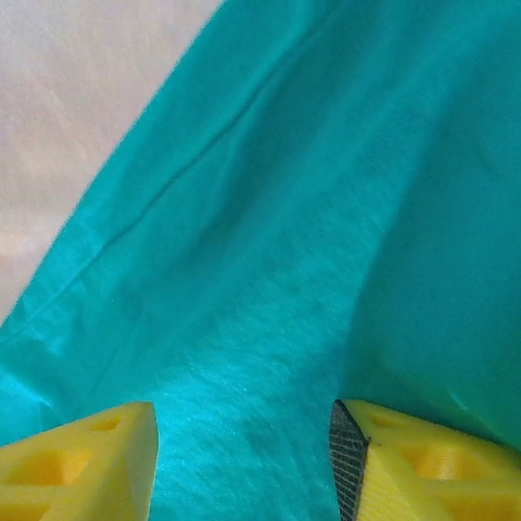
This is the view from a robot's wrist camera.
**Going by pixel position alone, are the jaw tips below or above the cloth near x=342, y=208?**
Below.

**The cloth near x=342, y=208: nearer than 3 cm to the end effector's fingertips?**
No.

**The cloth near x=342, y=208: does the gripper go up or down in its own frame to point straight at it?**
Up.

